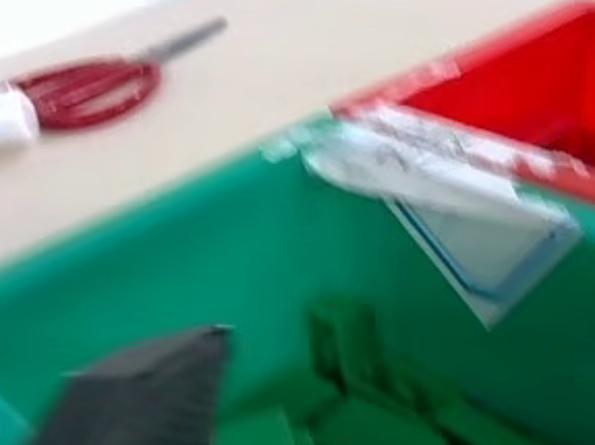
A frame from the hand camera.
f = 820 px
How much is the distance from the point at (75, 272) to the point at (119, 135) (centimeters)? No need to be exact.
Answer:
About 26 cm apart.
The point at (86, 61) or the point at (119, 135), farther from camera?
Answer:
Farther: the point at (86, 61)
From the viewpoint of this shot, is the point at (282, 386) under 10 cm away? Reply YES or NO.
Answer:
NO
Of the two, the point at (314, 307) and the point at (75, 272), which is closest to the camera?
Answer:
Closer: the point at (75, 272)
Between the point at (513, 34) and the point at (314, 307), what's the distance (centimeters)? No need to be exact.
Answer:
12 cm
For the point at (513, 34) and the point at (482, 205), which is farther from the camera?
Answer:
The point at (513, 34) is further away.
